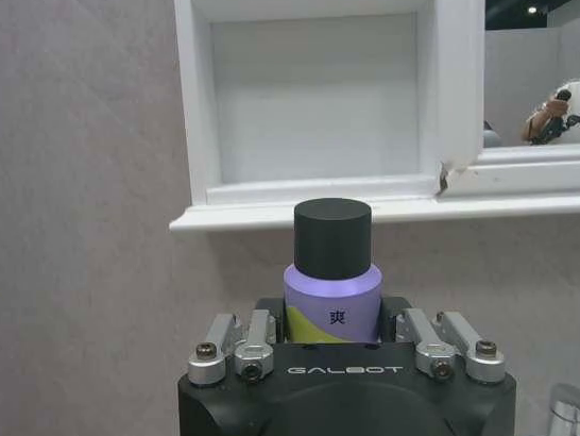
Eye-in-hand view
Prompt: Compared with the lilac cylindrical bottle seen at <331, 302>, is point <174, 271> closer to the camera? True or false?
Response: false

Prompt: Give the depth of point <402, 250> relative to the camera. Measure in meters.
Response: about 0.575 m

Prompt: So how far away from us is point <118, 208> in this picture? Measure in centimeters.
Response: about 59.1 cm

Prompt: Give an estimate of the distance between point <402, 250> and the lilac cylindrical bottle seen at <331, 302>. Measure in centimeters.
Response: about 41.9 cm

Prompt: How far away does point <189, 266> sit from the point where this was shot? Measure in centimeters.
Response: about 59.7 cm

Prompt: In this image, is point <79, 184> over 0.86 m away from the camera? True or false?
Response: false

